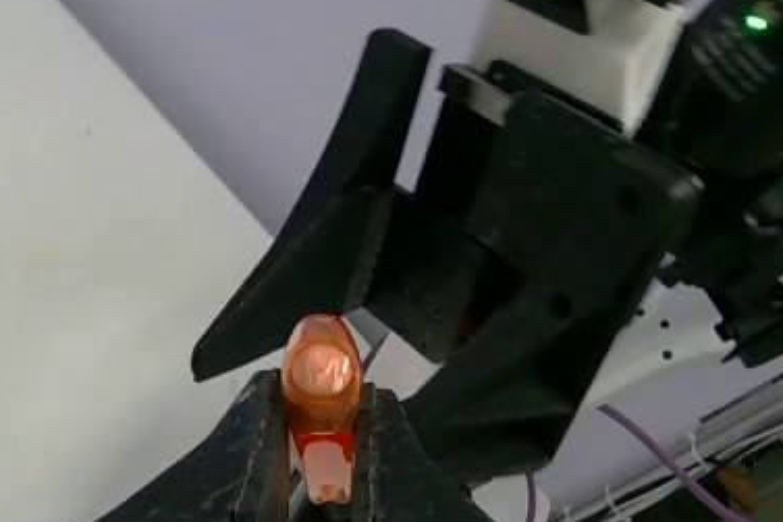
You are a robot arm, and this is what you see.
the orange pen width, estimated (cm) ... 1.1
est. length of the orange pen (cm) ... 3.2
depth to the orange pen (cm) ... 12.5
